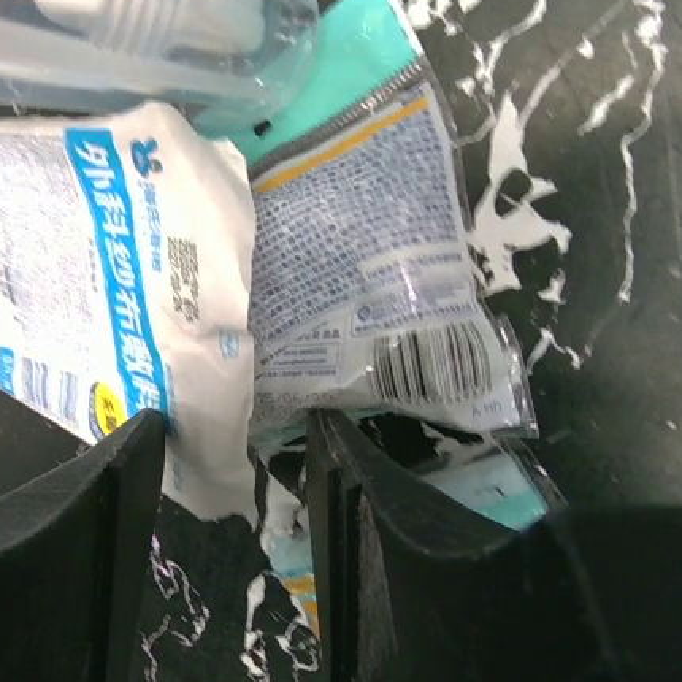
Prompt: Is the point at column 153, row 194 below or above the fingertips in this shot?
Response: In the shot, the point at column 153, row 194 is above the fingertips.

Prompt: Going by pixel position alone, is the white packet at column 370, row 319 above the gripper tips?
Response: Yes.

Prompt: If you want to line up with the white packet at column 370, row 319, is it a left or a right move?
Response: Right for the white packet at column 370, row 319.

